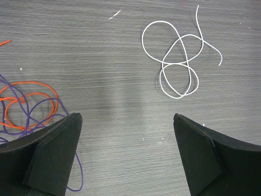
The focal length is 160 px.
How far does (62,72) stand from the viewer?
0.234 meters

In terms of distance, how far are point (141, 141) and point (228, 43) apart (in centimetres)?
23.8

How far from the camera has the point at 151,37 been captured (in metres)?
0.261

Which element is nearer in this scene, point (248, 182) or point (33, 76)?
point (248, 182)

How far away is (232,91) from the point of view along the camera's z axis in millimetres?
296

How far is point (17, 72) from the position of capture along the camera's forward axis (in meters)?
0.221

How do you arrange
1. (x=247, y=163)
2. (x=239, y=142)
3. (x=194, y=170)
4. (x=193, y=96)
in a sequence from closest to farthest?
(x=247, y=163), (x=239, y=142), (x=194, y=170), (x=193, y=96)

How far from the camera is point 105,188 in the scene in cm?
25.1

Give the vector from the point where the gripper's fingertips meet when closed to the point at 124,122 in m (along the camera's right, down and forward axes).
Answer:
(-0.007, 0.019, 0.106)

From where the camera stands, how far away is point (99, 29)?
0.243 metres

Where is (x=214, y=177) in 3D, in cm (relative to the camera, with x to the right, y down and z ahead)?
(4.2, 3.9, 7.9)

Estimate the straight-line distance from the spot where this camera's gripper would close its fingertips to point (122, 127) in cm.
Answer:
10.9

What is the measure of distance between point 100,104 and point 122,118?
0.041m

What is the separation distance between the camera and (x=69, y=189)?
0.787ft

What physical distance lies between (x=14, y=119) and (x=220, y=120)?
1.097ft

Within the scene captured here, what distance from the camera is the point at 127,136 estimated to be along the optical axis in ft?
0.841

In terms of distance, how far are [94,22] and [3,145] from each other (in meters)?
0.215

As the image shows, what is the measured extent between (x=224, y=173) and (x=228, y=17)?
31.7cm

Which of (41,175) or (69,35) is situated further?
(69,35)

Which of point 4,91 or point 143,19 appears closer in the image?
point 4,91

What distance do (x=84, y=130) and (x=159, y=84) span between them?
0.139m

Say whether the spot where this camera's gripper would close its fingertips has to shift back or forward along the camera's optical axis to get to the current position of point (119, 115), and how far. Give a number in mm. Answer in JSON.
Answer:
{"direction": "forward", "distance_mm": 104}

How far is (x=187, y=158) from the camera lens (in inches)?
4.56

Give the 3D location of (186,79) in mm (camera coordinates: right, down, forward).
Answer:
(96, -34, 276)

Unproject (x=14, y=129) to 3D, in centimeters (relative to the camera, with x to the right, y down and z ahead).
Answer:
(-16.4, 4.3, 22.3)

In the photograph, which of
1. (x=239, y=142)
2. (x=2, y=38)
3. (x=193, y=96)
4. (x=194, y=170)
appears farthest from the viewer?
(x=193, y=96)

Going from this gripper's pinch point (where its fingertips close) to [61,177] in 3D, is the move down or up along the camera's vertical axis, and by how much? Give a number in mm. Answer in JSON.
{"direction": "down", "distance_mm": 34}
